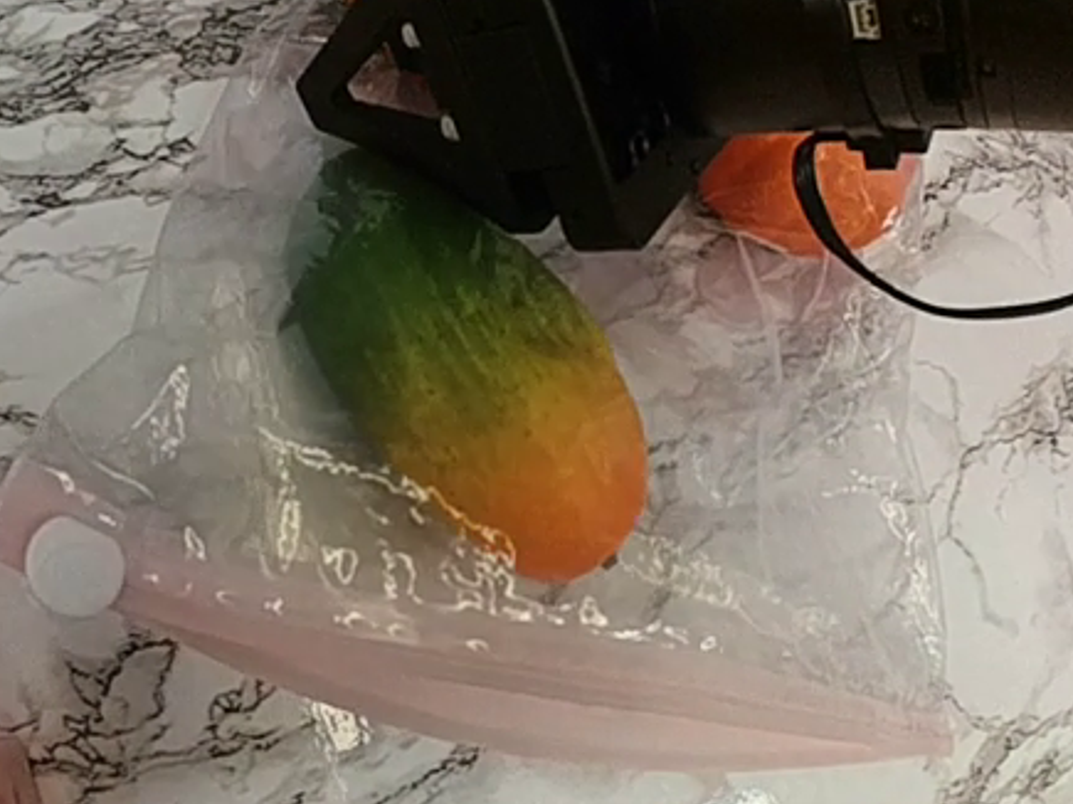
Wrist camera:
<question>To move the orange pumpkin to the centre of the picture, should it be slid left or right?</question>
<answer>left</answer>
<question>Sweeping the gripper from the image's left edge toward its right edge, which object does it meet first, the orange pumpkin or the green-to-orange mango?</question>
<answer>the green-to-orange mango</answer>
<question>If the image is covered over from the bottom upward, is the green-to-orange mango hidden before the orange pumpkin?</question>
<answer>yes</answer>
